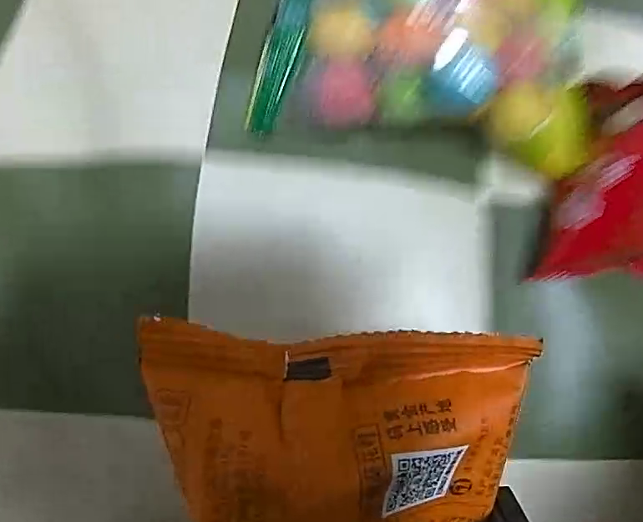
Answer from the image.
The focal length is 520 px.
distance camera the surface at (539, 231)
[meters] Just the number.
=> 0.158
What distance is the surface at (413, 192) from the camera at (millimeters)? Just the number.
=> 159
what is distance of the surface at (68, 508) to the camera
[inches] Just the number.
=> 5.4
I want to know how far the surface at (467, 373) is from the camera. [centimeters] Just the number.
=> 8.2
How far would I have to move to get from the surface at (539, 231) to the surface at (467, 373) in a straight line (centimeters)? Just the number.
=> 9.4
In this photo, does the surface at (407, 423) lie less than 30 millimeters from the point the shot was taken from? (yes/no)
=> no
